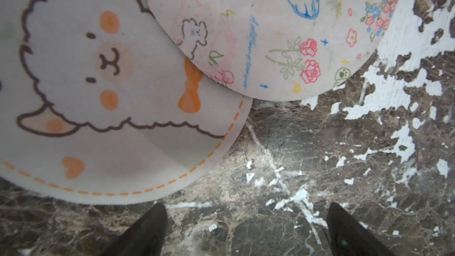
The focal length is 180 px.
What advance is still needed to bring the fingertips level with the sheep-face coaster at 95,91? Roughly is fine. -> 0.03 m.
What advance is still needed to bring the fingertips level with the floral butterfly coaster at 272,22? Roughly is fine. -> 0.07 m.
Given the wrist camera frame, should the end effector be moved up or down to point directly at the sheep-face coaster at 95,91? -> Up.
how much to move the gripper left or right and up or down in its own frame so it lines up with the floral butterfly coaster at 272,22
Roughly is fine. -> 0.02 m right, then 0.08 m up.
